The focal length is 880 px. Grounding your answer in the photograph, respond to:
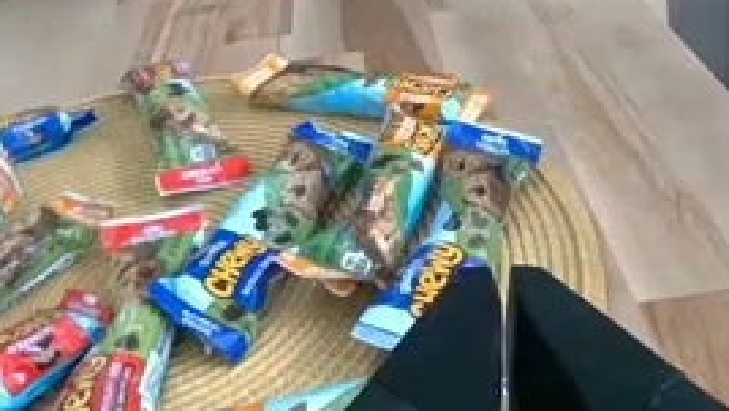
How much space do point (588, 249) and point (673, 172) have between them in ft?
0.216

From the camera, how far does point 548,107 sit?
435 mm

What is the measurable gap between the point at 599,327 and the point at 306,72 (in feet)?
1.347

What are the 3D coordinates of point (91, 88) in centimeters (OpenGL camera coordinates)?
(-16.0, 6.9, -52.5)

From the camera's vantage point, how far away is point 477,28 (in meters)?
0.529

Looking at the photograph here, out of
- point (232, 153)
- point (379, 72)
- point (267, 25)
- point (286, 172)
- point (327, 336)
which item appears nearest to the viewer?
point (327, 336)

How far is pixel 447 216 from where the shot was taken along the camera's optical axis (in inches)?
13.28

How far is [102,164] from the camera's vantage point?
44.2 centimetres

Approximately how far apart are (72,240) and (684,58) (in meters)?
0.319

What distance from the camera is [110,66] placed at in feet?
1.804

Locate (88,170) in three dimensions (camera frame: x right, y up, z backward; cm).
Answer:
(-13.4, 1.8, -43.9)

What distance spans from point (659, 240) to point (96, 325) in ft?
0.694

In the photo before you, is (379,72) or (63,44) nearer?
(379,72)

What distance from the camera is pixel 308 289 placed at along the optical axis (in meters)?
0.336

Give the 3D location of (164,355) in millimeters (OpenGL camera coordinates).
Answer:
(-68, -51, -310)

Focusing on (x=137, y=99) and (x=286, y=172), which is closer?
(x=286, y=172)

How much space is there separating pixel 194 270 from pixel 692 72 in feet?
0.906

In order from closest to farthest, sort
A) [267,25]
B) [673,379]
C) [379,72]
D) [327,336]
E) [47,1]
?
[673,379] → [327,336] → [379,72] → [267,25] → [47,1]

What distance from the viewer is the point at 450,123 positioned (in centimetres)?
38.0

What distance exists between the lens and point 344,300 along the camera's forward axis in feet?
1.079

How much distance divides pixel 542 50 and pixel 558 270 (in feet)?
0.657

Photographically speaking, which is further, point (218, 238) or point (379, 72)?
point (379, 72)

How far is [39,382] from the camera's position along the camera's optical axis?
30.7cm
